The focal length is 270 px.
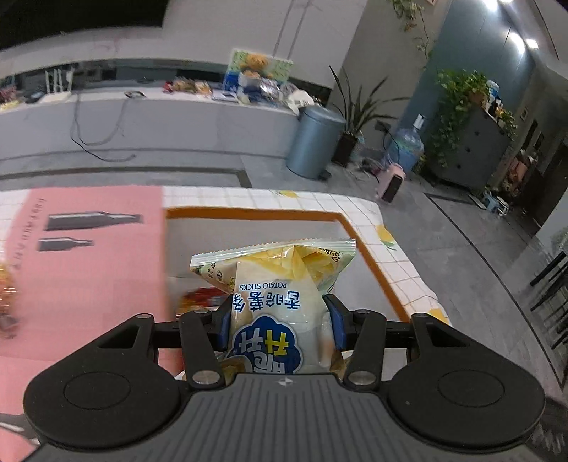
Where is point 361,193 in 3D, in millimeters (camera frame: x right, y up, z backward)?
(477, 275, -1594)

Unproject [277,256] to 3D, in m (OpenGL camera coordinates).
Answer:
(-0.004, -0.009, -0.129)

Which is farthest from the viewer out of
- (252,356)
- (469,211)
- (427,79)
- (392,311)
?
(469,211)

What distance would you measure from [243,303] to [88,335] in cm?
23.1

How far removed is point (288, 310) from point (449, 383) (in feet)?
0.246

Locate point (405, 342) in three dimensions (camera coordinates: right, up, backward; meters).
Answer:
(0.047, -0.041, -0.090)

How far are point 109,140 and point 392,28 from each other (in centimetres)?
198.9

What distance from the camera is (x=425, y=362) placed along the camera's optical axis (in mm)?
61

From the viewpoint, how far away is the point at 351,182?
5.448 ft

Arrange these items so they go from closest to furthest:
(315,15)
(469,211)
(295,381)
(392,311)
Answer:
1. (295,381)
2. (392,311)
3. (315,15)
4. (469,211)

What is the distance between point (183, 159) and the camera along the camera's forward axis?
1.315m

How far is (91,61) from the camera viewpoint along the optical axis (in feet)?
3.075

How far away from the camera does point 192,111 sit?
1.205 metres

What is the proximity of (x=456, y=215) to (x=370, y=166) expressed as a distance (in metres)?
0.898

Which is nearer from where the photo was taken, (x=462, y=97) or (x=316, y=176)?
(x=316, y=176)

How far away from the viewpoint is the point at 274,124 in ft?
4.637

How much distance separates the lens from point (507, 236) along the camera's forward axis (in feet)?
7.233

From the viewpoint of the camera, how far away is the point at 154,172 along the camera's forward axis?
117.0 cm

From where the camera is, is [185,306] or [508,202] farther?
[508,202]

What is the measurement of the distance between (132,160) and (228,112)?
1.874ft

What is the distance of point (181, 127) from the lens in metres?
1.245

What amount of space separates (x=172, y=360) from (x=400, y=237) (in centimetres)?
135.2

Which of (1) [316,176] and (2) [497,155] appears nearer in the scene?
(1) [316,176]
